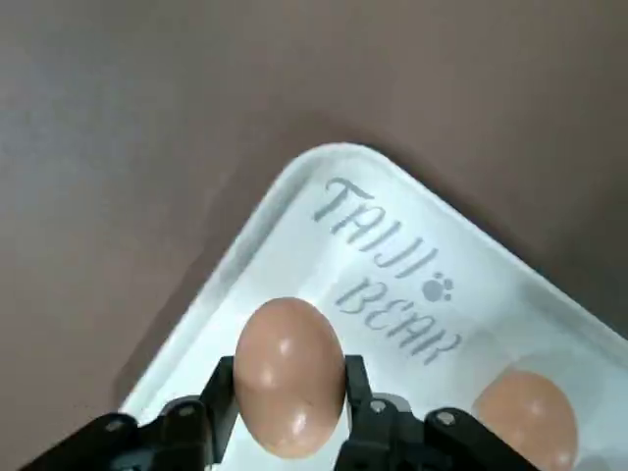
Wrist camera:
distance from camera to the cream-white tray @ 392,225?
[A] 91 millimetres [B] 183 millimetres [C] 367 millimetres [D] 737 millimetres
B
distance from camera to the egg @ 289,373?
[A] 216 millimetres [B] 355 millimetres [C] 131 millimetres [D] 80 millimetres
C
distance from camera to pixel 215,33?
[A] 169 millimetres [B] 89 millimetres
A
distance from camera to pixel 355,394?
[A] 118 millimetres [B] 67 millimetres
A
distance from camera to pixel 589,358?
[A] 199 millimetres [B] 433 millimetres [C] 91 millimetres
A
